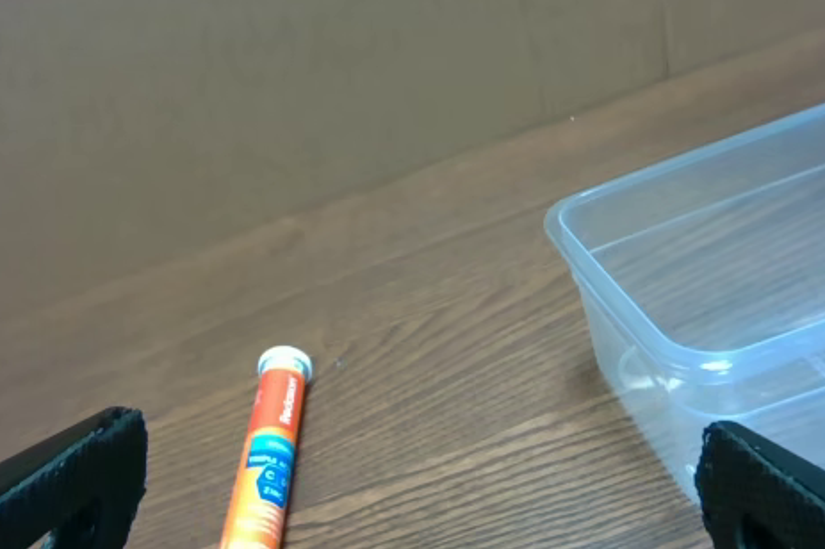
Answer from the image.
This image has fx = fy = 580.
the container near x=777, y=259 left/right of gripper	right
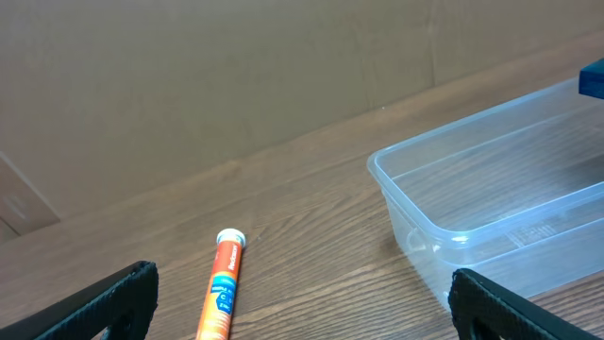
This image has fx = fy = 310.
the container near x=492, y=184 left/right of gripper	right
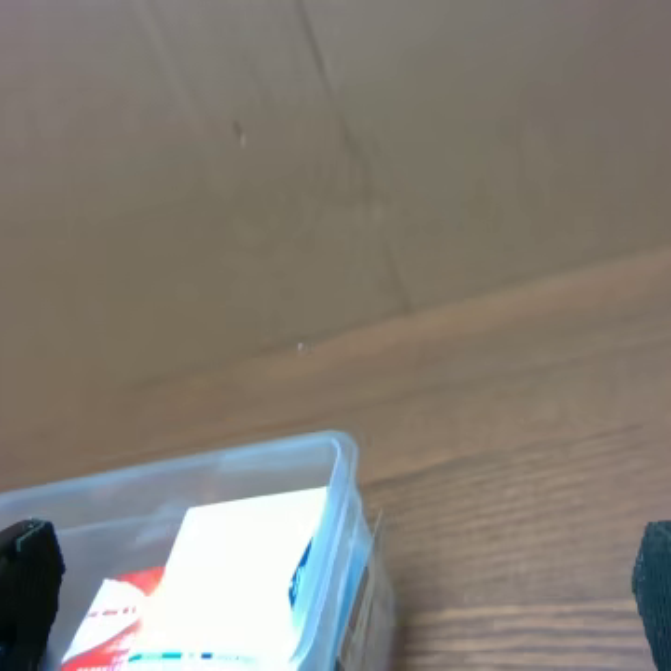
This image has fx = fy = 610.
the container near x=114, y=511 left/right of gripper	left
